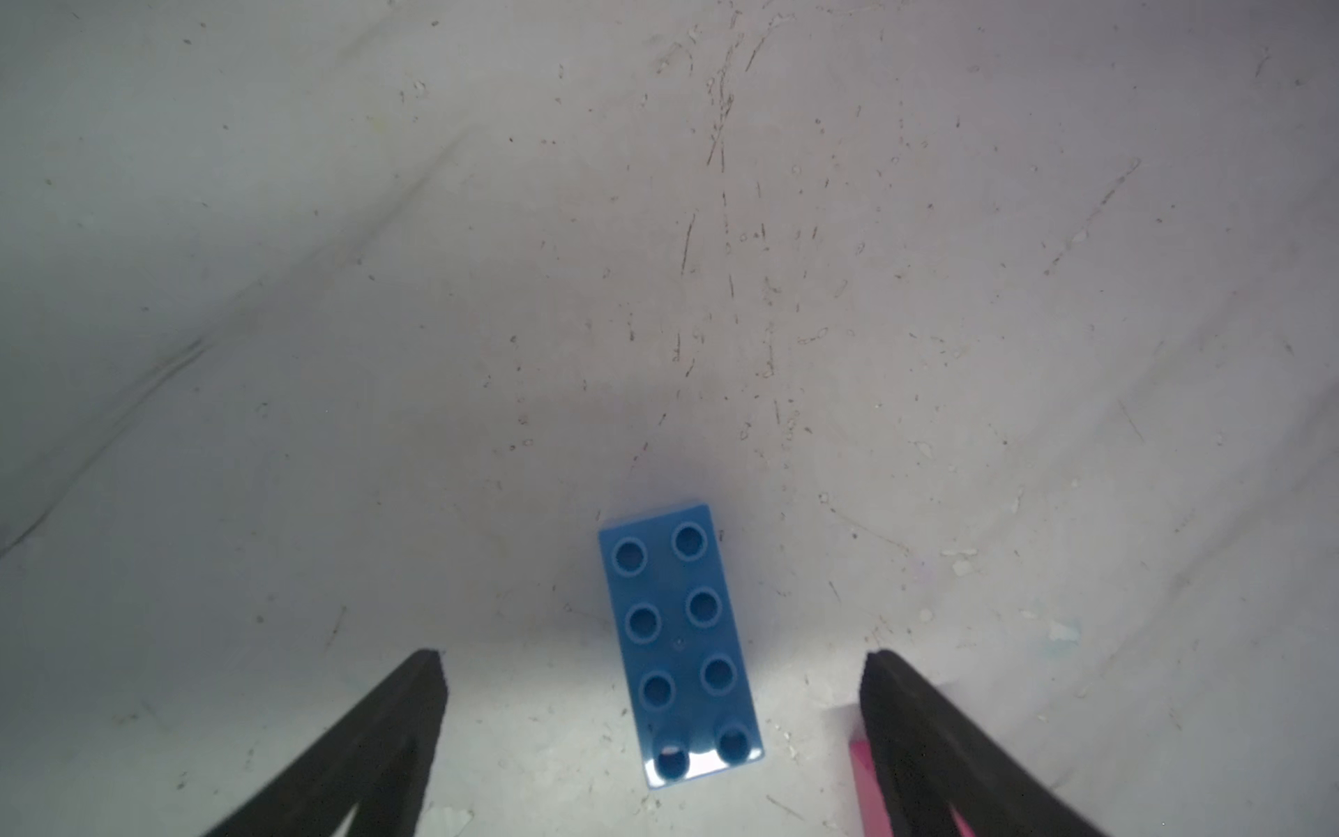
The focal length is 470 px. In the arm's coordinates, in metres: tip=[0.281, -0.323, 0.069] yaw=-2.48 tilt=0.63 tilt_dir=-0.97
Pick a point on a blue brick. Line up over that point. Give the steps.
Blue brick: at (681, 645)
Where the gripper would land: (655, 637)
Gap right in the image ≈ 0.007 m
Gap up in the image ≈ -0.002 m
Image right, in the arm's axes = (cos(yaw), sin(yaw)) = (cos(-2.48), sin(-2.48)) = (-0.789, -0.614)
Image up, in the arm's axes = (-sin(yaw), cos(yaw)) = (0.614, -0.789)
Move = gap right × image right + gap up × image up = 0.007 × (-0.789, -0.614) + (-0.002) × (0.614, -0.789) = (-0.007, -0.003) m
Goal = tip + move = (0.281, -0.323) + (-0.007, -0.003) = (0.274, -0.326) m
Length of the move = √((-0.007)² + (-0.003)²) = 0.008 m
Lined up before moving (within 0.02 m)? 0.008 < 0.02, so yes
